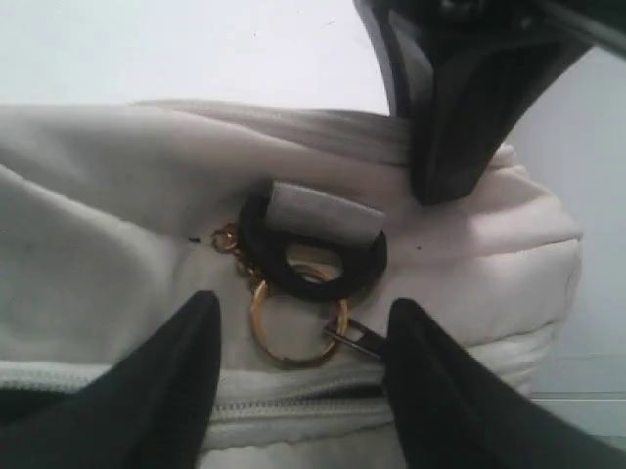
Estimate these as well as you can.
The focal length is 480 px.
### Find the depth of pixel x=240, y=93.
About 0.317 metres from the camera.

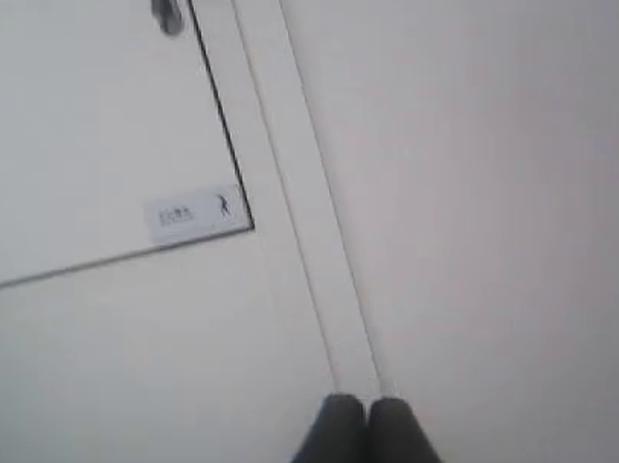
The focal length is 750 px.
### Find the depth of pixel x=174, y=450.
About 0.939 metres from the camera.

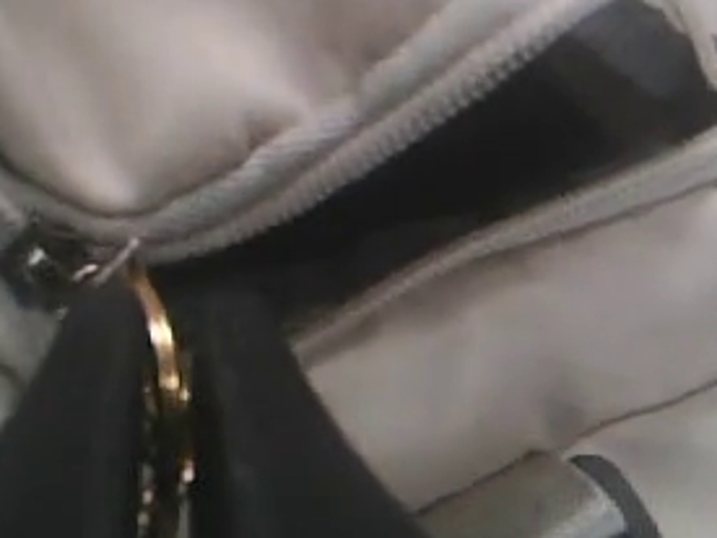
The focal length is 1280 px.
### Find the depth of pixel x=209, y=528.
About 0.099 metres from the camera.

